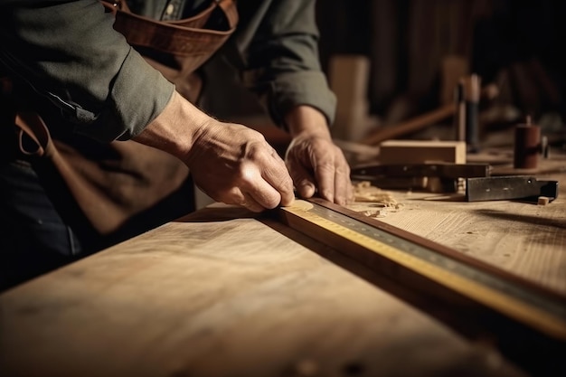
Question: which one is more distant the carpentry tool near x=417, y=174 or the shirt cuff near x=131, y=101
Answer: I'd go with the carpentry tool.

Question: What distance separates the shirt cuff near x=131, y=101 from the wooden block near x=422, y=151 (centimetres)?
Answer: About 58.7 cm, straight-line.

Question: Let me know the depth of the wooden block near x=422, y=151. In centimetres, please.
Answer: Close to 149.5 cm.

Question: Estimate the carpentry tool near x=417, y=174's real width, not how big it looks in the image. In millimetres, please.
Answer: Roughly 39 mm.

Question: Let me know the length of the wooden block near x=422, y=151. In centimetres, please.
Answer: Around 15.1 cm long.

